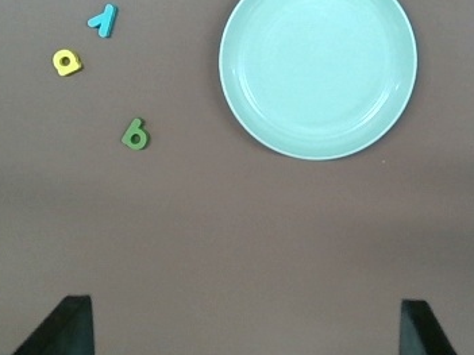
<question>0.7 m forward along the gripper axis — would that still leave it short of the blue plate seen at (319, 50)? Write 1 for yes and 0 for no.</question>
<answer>0</answer>
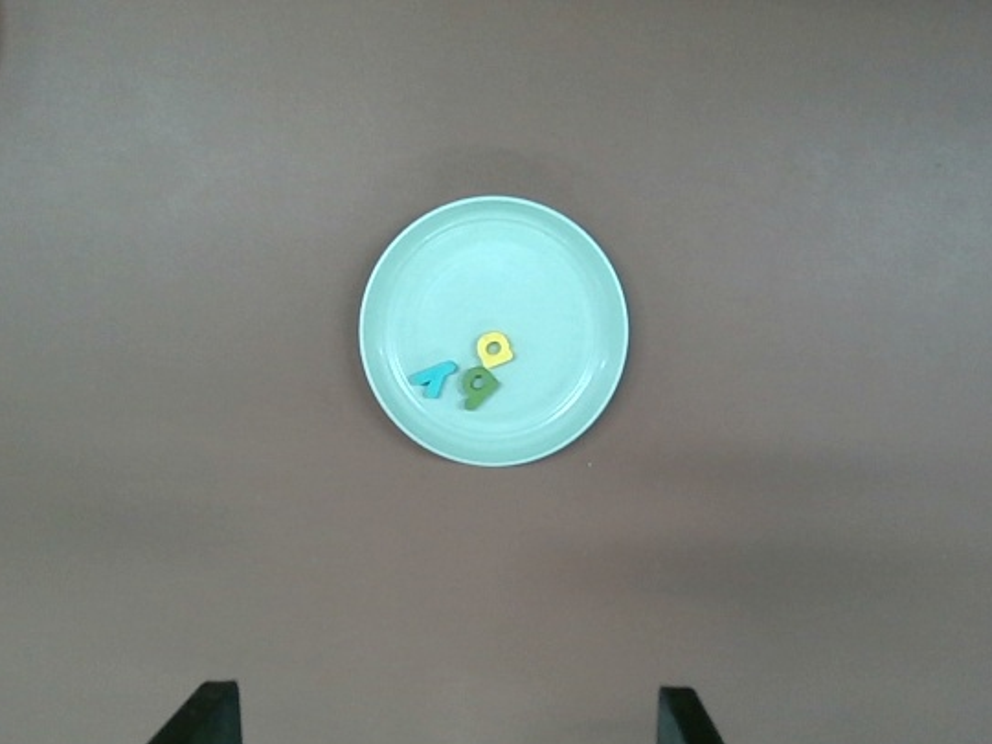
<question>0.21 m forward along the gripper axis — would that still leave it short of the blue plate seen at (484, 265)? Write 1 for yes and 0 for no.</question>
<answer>1</answer>
